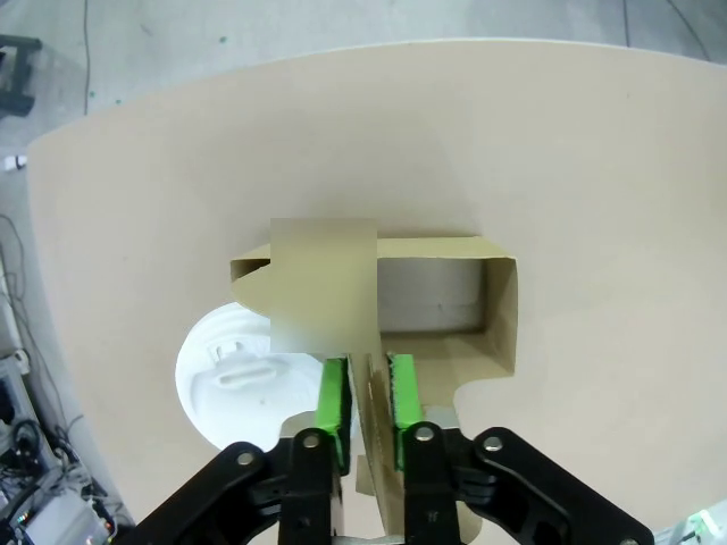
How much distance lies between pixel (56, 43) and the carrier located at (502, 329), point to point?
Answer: Around 177 cm.
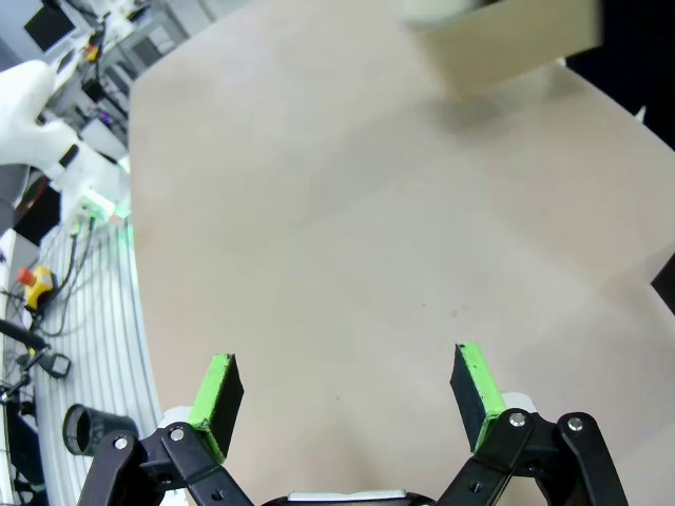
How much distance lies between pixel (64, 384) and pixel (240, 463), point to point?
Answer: Around 58 cm.
